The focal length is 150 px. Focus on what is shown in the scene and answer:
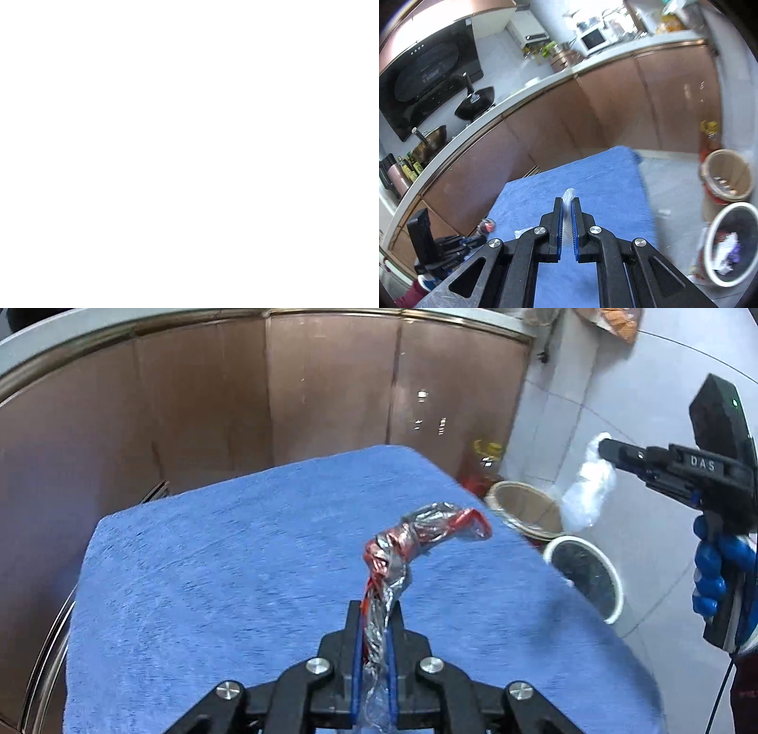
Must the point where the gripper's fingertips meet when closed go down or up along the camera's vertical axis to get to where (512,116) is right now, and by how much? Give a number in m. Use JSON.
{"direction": "up", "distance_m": 0.278}

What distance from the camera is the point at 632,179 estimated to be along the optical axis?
0.33 metres

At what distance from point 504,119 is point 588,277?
70.5 centimetres

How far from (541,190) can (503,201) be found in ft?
0.67

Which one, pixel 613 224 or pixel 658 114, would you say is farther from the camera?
pixel 658 114

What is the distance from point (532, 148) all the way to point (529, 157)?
0.163 feet

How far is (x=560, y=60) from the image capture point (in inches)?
43.85

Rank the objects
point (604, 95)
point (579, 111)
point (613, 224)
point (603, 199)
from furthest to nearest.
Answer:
point (579, 111)
point (604, 95)
point (603, 199)
point (613, 224)

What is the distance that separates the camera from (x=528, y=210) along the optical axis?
439 mm

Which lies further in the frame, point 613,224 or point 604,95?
point 604,95

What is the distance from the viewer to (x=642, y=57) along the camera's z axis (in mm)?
522

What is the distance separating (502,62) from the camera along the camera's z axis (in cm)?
103.8

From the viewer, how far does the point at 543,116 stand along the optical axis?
785 millimetres

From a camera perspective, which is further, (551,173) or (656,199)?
(656,199)

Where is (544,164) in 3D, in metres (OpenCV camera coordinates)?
(-0.126, 0.000, 0.828)

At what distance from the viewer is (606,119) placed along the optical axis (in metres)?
1.00

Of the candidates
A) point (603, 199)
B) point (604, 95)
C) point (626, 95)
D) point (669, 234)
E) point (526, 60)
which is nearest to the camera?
point (603, 199)

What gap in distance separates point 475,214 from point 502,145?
375mm

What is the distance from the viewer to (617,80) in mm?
728

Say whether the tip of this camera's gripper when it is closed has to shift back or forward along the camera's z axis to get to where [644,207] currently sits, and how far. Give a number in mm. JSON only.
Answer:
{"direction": "forward", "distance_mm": 130}

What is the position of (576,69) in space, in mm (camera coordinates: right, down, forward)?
(70, -648, 842)

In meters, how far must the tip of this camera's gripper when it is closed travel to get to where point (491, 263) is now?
0.09

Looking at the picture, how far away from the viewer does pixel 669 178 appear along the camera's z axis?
751mm

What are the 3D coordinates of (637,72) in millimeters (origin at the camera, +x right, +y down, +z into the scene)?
(387, -502, 608)

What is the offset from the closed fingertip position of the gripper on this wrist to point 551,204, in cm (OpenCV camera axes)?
(-4.6, 7.8, 28.7)

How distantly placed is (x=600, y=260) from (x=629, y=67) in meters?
0.87

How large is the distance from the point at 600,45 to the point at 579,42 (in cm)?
25.4
